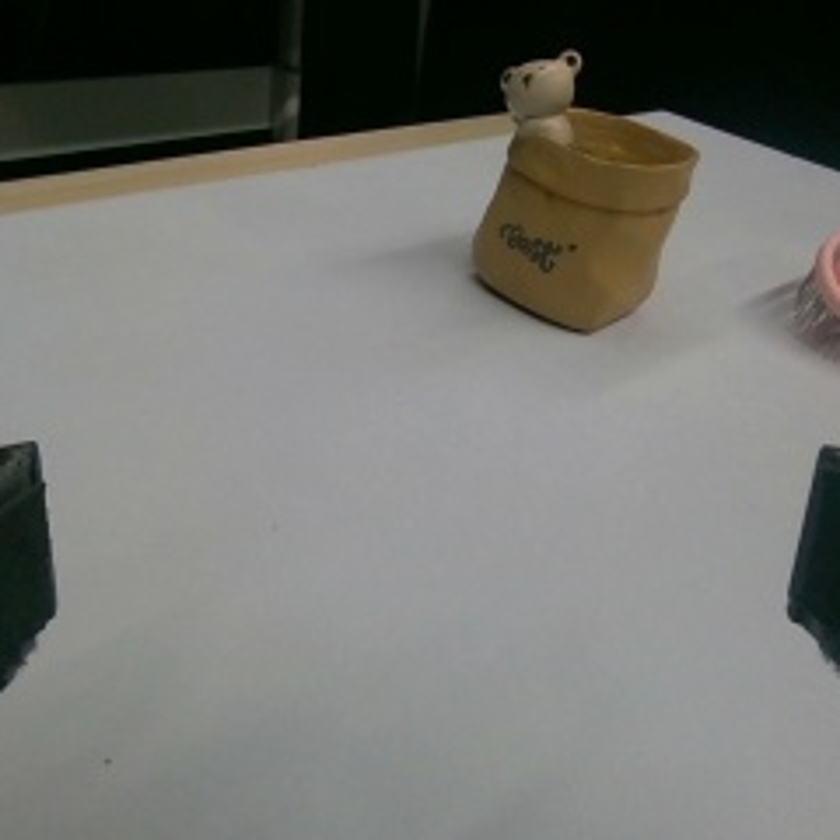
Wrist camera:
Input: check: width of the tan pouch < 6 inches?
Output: yes
